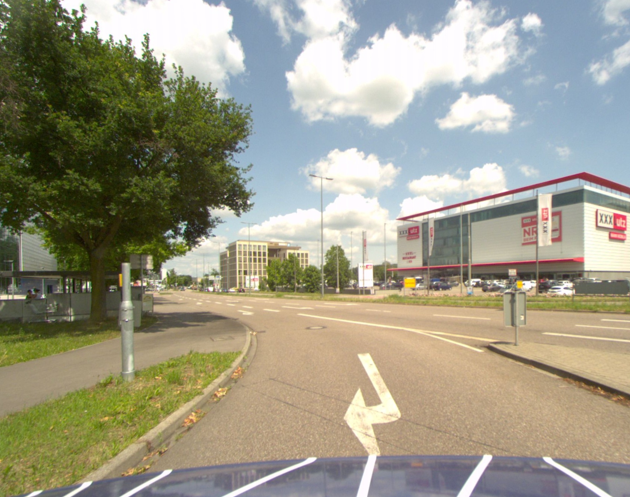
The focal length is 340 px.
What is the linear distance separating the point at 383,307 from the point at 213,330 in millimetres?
11328

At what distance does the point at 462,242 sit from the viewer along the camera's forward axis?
158 ft

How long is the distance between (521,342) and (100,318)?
1584 centimetres

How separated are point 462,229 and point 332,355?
46079mm

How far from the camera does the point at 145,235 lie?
60.1 ft

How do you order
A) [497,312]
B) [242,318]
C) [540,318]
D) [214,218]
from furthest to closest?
1. [242,318]
2. [214,218]
3. [497,312]
4. [540,318]

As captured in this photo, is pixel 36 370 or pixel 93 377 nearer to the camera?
pixel 93 377

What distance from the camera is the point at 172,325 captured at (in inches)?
587

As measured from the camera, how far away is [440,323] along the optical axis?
1222cm

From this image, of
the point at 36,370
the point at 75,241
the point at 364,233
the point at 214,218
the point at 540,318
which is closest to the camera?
the point at 36,370

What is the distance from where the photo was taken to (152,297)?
19360 mm

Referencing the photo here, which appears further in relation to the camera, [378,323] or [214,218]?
[214,218]

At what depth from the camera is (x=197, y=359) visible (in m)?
7.73

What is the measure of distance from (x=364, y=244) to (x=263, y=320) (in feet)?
143

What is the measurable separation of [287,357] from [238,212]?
9.13 m

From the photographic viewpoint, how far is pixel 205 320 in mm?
17636

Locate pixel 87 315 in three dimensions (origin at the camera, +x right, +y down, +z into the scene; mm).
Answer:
(-10931, 3427, 18845)

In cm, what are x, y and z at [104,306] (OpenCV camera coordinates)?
(-846, 248, 1564)

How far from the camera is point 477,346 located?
25.7ft

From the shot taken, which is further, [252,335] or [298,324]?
[298,324]

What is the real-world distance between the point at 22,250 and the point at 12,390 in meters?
87.3

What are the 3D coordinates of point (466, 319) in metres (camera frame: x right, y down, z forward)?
(6.24, 2.86, 12.92)

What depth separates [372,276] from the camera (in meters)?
62.1
